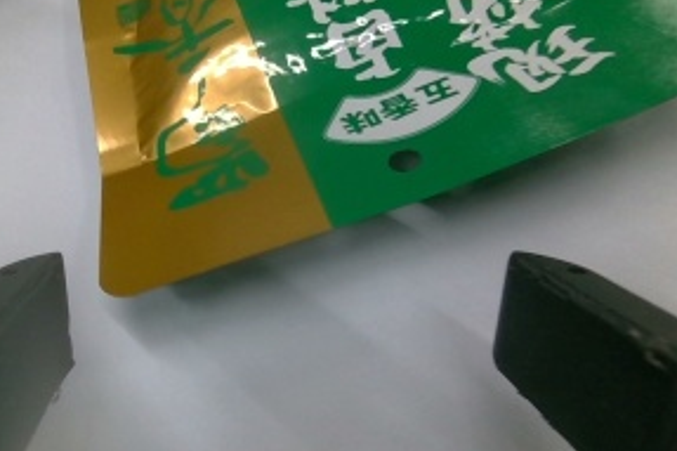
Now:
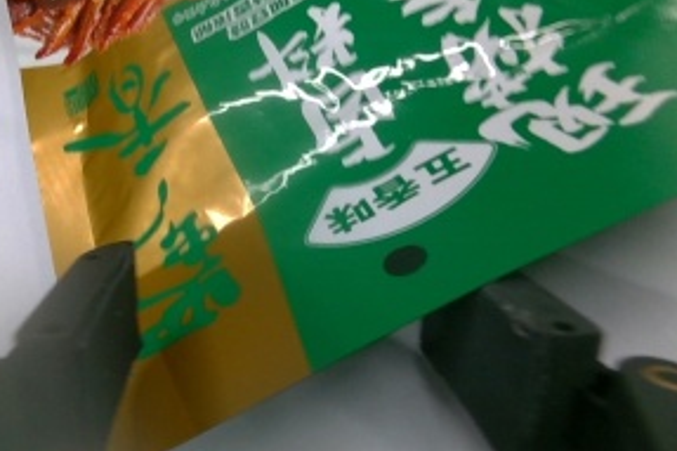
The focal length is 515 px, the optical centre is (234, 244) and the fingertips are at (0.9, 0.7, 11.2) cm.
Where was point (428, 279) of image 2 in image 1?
[423, 176]
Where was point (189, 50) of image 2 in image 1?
out of view
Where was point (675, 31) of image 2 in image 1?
[622, 8]
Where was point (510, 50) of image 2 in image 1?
[500, 6]
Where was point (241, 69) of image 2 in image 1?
out of view
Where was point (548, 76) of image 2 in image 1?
[525, 30]
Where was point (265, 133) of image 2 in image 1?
[294, 49]
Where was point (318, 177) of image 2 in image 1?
[335, 87]
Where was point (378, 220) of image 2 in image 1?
[384, 127]
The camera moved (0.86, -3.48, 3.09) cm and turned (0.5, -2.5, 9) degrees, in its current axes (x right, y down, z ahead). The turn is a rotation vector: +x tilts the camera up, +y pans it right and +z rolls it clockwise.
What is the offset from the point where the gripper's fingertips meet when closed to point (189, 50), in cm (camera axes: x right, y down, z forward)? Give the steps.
Same point in image 1: out of view, so can't triangulate
Depth by eye ≈ 15.0 cm
Right of the camera = (x − centre x) × depth ÷ focal length = (189 − 234) × 15.0 ÷ 515 = -1.3 cm
Down from the camera = (y − centre y) × depth ÷ focal length = (50 − 244) × 15.0 ÷ 515 = -5.7 cm
From the fingertips = (right, down, depth) − fingertips = (-1.3, -5.7, 15.0) − (0.9, 0.7, 11.2) = (-2.2, -6.4, 3.8) cm
Between the fingers? no
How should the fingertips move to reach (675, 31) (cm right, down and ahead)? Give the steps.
Same point in image 1: (622, 8)
Lens distortion: small
Without the rotation = (622, 8) rotated by (-0.5, 2.5, -9) degrees = (613, -55)
Disparity in y = -55 − 31 = -86 px
Pixels from centre = -55 − 244 = -299 px
Depth = (focal length × move down − pixels from centre × move ahead) ÷ disparity = (515 × (-3.48) − (-299) × 3.09) ÷ (-86) = (-1792.2 − (-923.91)) ÷ (-86) = -868.29 ÷ (-86) = 10.1 cm
Right of the camera = (x − centre x) × depth ÷ focal length = (675 − 234) × 10.1 ÷ 515 = 8.6 cm
Down from the camera = (y − centre y) × depth ÷ focal length = (31 − 244) × 10.1 ÷ 515 = -4.2 cm
From the fingertips = (right, down, depth) − fingertips = (8.6, -4.2, 10.1) − (0.9, 0.7, 11.2) = (7.7, -4.9, -1.1) cm
Between the fingers? no
